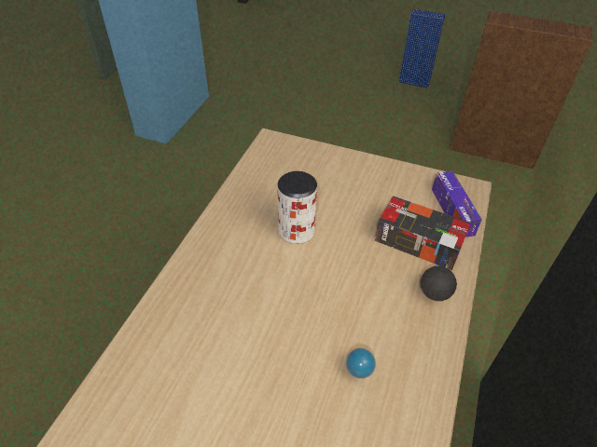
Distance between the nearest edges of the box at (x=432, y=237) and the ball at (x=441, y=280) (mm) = 32
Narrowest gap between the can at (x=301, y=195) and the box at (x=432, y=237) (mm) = 109
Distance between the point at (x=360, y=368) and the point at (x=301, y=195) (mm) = 284
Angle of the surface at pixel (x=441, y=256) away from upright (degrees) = 0
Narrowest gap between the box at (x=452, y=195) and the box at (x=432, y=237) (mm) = 6
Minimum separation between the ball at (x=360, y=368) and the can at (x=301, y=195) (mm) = 233
